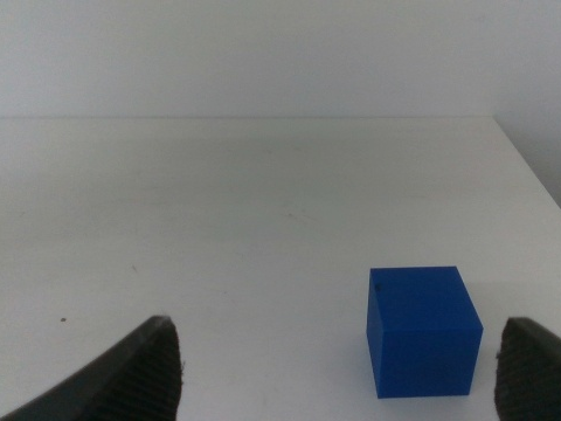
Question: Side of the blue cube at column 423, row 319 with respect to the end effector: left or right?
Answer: My answer: right.

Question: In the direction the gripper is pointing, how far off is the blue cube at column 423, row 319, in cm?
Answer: About 12.7 cm.

